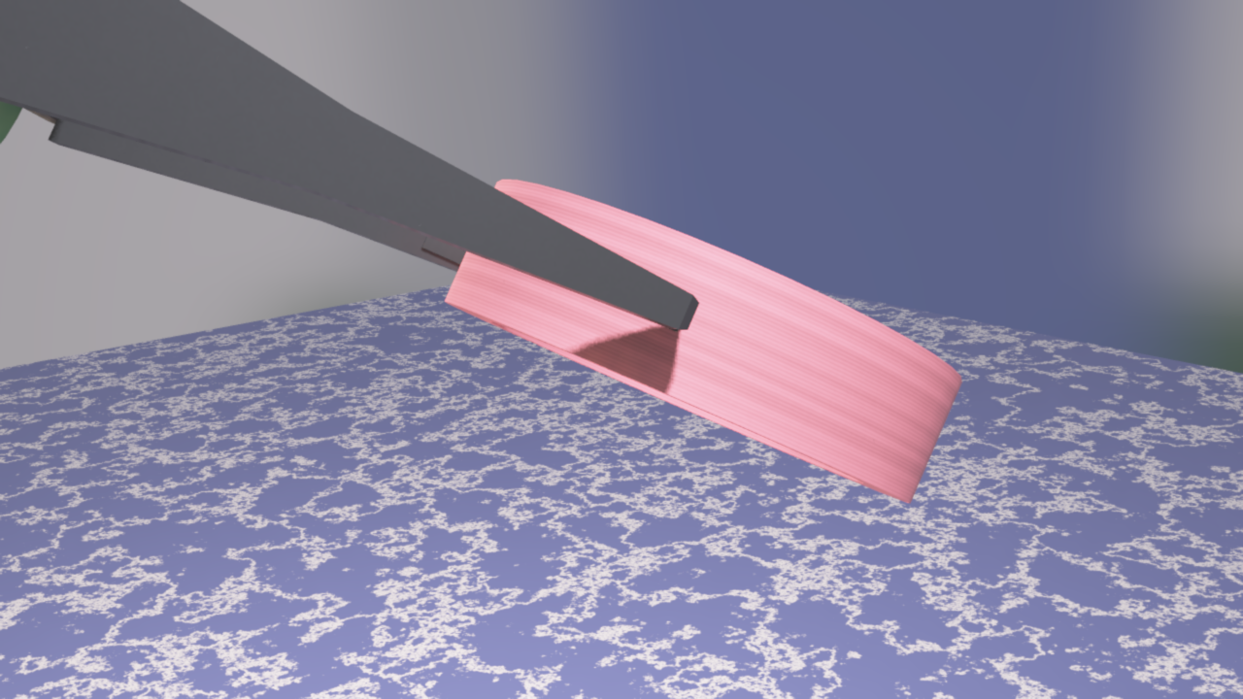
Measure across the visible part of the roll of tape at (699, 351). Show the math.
True size ≈ 2.5 cm
Edge pixels: (676, 405), (740, 257)
Apparent size = √((740 − 676)² + (405 − 257)²) = 161 px
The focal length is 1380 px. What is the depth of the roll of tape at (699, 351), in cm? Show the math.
Depth = focal length × true size ÷ apparent size = 1380 × 2.5 ÷ 161 = 21.4 cm
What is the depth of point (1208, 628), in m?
2.46
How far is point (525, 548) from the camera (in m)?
2.94
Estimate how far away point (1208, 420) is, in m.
3.57
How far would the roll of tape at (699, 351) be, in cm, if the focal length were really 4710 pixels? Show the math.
Depth = focal length × true size ÷ apparent size = 4710 × 2.5 ÷ 161 = 73.1 cm
